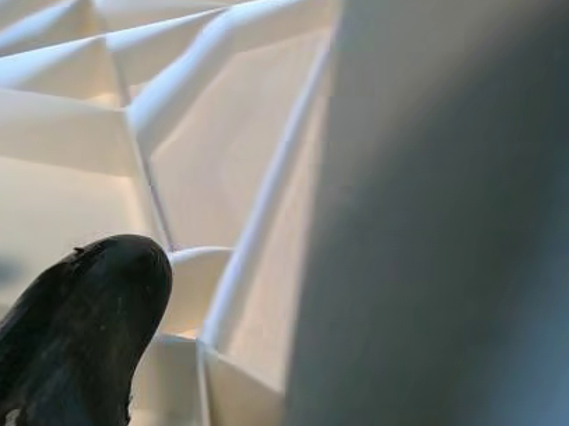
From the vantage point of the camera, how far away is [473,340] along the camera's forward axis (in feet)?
0.214

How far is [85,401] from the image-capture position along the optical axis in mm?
68

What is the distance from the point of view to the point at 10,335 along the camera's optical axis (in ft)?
0.220

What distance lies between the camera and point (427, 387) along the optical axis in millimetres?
70

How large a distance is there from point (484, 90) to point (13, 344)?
64 millimetres

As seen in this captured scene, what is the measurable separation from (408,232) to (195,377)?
63 mm

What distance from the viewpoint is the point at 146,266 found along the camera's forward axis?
0.090 meters

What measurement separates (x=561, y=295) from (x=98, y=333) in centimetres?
5.5

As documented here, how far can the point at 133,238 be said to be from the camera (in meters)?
0.094

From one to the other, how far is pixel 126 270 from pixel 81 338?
0.052 feet

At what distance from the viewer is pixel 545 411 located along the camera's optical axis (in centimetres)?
6.3

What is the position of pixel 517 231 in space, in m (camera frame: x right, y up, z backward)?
(0.024, -0.002, -0.059)

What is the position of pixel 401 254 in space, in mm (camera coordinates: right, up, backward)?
(14, -5, -67)

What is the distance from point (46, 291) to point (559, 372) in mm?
62

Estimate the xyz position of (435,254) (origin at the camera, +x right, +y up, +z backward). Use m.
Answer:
(0.017, -0.005, -0.065)

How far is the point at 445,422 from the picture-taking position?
0.225 feet

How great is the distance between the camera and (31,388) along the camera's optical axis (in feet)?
0.202
